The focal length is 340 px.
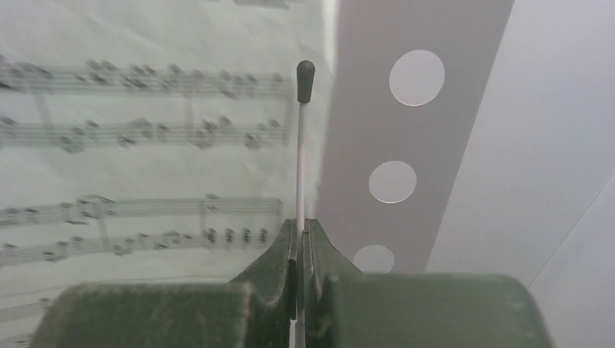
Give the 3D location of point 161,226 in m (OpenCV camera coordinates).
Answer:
(-0.063, 0.023, 0.144)

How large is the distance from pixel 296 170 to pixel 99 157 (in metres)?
0.074

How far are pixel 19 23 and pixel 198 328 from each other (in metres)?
0.119

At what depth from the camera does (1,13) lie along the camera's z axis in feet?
0.327

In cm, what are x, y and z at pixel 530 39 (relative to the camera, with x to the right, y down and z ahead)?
(22.9, -13.8, 34.8)

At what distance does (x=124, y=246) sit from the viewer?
147 millimetres

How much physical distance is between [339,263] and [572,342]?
1.985 feet

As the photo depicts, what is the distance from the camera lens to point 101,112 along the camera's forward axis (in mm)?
116

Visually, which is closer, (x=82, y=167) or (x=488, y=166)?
(x=82, y=167)

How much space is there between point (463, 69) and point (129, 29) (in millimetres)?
122

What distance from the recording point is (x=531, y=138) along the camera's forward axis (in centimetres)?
41.6

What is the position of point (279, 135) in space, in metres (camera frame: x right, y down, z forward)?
(-0.011, -0.014, 0.128)

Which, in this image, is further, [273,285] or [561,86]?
[561,86]

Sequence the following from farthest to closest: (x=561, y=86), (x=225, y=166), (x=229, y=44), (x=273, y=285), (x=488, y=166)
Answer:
(x=488, y=166) → (x=561, y=86) → (x=225, y=166) → (x=229, y=44) → (x=273, y=285)

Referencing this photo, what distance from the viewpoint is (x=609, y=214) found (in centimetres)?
47.9

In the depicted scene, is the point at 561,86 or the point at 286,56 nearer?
the point at 286,56

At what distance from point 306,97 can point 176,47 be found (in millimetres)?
45

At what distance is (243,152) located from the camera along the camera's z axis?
0.130 metres

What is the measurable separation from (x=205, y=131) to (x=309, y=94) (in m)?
0.040

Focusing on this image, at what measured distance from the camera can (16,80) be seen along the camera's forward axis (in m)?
0.109

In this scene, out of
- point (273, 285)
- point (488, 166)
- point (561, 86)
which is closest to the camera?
point (273, 285)

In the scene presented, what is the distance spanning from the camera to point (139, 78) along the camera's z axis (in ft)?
0.367

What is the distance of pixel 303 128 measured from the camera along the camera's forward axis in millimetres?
126
